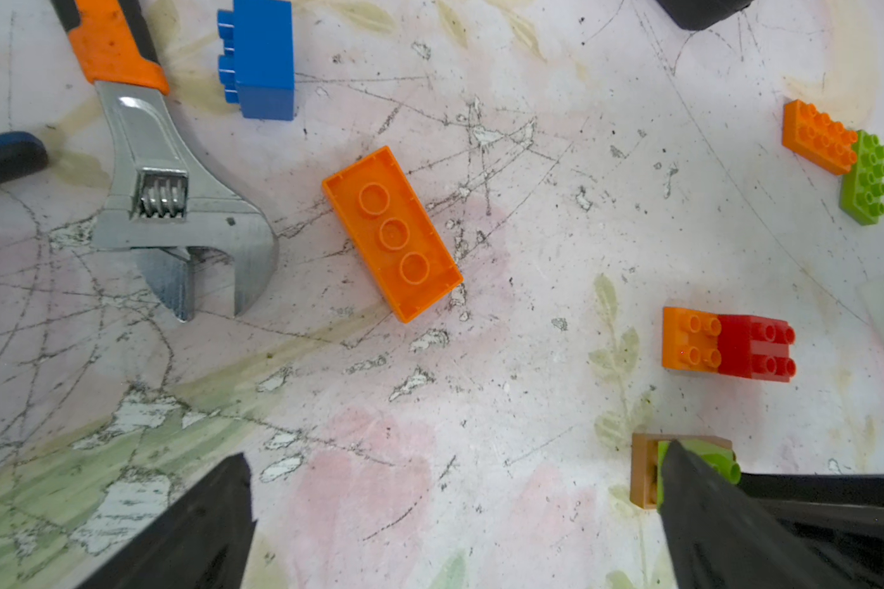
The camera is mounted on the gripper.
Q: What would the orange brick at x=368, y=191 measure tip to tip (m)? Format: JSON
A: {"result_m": 0.063}
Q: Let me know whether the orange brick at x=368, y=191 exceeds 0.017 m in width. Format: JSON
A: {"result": true}
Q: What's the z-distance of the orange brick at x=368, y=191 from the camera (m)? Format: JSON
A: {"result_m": 0.178}
